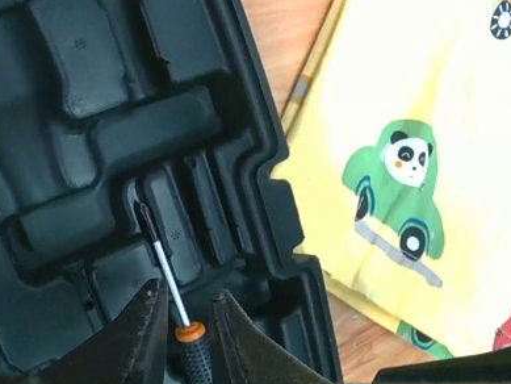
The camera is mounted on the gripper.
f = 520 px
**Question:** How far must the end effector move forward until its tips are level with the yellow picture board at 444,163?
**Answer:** Roughly 4.7 inches.

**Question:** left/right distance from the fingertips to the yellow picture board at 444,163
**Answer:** Right 5.2 inches.

